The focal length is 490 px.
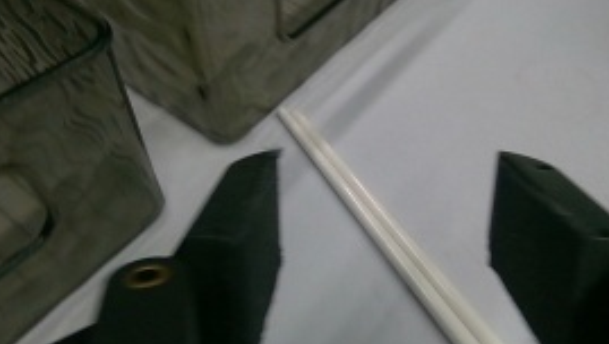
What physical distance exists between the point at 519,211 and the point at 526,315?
1.9 centimetres

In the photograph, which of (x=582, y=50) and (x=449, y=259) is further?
(x=582, y=50)

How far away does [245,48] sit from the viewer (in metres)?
0.174

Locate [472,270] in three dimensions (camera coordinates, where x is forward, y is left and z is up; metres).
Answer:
(0.169, -0.059, -0.034)

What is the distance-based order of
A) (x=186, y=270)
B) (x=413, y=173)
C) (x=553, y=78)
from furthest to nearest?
(x=553, y=78) > (x=413, y=173) > (x=186, y=270)

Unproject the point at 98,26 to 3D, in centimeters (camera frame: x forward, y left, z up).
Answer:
(12.6, 5.1, 3.7)

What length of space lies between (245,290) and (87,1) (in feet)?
0.505

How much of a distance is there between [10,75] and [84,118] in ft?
0.380

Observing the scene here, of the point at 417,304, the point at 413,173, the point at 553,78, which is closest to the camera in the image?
the point at 417,304

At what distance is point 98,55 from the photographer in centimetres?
12.5

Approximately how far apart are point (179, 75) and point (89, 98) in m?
0.054

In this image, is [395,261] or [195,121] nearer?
[395,261]

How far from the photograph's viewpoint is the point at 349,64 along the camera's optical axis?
0.230 m

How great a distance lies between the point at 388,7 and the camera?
25.5 cm

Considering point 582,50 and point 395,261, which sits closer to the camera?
point 395,261

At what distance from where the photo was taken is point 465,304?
0.161m

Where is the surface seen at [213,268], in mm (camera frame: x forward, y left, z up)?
(73, 13, -14)

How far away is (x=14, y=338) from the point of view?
15.6cm

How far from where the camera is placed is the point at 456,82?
0.223 m

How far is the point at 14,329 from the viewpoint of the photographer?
0.153 meters

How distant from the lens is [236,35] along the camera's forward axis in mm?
166

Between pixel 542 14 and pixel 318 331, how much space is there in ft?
0.681

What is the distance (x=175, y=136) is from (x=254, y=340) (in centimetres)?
13.9
